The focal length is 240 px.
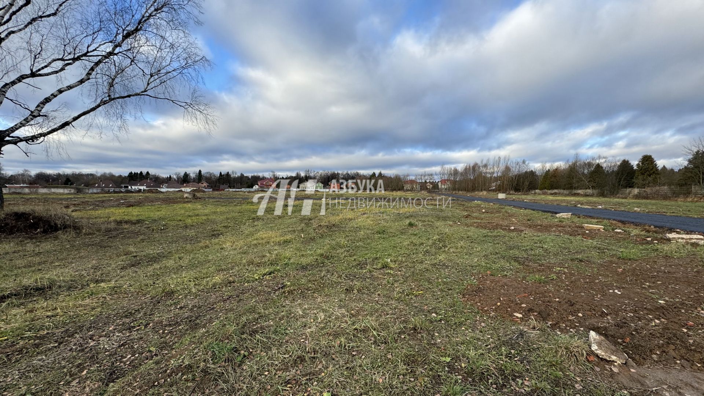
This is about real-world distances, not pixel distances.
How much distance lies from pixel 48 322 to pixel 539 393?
217 inches

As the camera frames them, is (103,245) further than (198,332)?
Yes

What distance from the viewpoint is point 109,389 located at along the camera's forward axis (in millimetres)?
2014

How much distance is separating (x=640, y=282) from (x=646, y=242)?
496cm

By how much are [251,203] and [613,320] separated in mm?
27335

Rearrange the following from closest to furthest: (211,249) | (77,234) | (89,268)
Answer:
(89,268) < (211,249) < (77,234)

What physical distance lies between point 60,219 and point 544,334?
13936mm

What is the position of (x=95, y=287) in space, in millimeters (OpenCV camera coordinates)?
(-4434, 1548, 4164)

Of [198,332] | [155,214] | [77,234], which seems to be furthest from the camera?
[155,214]

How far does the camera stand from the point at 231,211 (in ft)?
57.2

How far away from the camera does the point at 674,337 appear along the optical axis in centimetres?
265

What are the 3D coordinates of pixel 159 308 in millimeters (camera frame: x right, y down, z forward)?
(-2762, 1585, 3457)

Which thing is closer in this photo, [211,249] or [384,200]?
[211,249]

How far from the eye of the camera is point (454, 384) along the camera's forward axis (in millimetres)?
2102

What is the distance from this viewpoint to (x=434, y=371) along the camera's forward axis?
223 centimetres

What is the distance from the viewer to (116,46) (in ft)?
29.6

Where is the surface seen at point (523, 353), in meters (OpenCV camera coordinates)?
(1.75, 1.59, 2.46)

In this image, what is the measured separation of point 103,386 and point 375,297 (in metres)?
3.04

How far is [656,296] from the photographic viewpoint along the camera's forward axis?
3689 millimetres

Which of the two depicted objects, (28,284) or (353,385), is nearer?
(353,385)

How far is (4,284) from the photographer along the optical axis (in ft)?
13.5

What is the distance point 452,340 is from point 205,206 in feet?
78.0

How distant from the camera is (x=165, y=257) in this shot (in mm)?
6145
